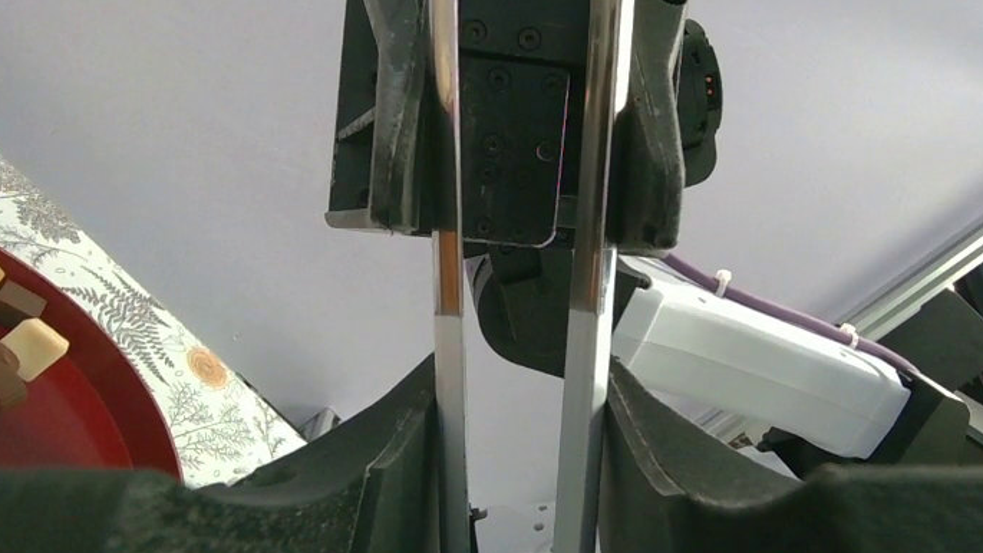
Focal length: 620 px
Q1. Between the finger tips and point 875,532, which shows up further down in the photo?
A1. point 875,532

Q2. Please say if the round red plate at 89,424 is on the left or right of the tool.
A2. left

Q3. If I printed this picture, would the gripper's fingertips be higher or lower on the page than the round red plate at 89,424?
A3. higher

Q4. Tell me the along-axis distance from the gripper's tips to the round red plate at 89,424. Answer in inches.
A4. 3.6 inches

